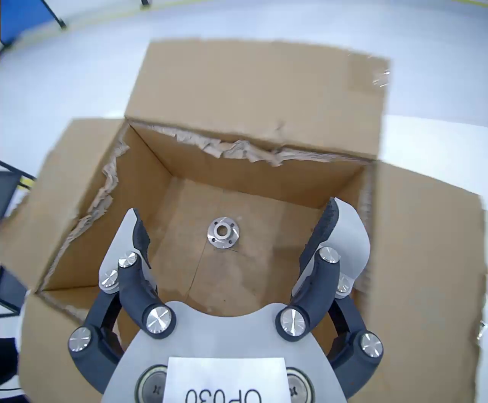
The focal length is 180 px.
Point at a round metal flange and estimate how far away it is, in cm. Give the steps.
Location: (222, 231)
Endpoints: (223, 216), (223, 249)
Size in the image = 249 − 216 = 33 px
Real size ≈ 5.5 cm
Distance from the camera = focal length × real size ÷ size in the image = 180 × 5.5 ÷ 33 = 30.0 cm
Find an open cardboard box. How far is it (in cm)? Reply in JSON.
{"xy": [266, 115], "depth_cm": 20.4}
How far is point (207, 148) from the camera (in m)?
0.233
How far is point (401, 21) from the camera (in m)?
1.408
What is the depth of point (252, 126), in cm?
20.6
